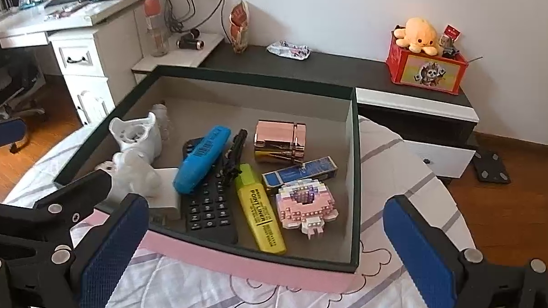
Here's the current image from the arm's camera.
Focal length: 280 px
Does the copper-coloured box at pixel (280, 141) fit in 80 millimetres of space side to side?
Yes

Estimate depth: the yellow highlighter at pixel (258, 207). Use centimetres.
The yellow highlighter at pixel (258, 207) sits about 24.9 centimetres away.

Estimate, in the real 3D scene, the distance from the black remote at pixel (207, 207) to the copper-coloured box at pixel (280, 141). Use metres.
Best guess: 0.097 metres.

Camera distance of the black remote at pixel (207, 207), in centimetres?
Estimated at 24.2 centimetres.

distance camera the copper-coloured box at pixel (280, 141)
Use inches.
Roughly 11.1 inches from the viewpoint.

